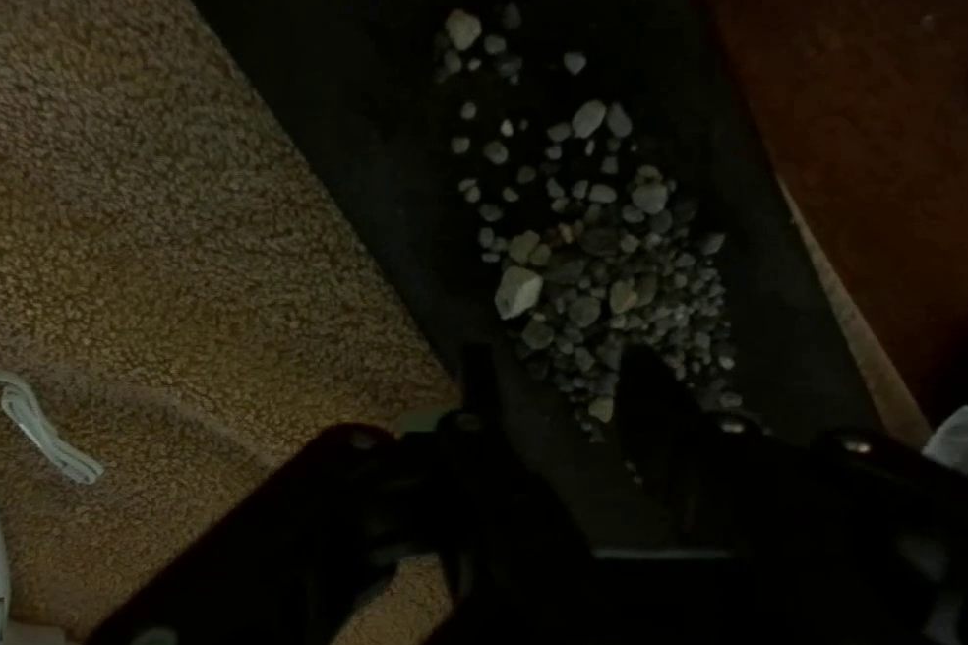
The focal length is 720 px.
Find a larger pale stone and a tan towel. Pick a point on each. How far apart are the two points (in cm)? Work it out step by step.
Larger pale stone: pixel (518, 293), depth ≈ 20.1 cm
Tan towel: pixel (81, 255), depth ≈ 21.9 cm
Difference in the image plane ≈ 13.1 cm
Depth difference = 21.9 − 20.1 = 1.8 cm
Straight-line distance = √(difference in the image plane² + depth difference²) = √(13.1² + 1.8²) = 13.2 cm
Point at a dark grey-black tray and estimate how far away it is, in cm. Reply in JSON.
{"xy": [396, 155], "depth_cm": 19.1}
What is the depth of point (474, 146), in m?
0.19
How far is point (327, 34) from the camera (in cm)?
17.8
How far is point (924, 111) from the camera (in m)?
0.19
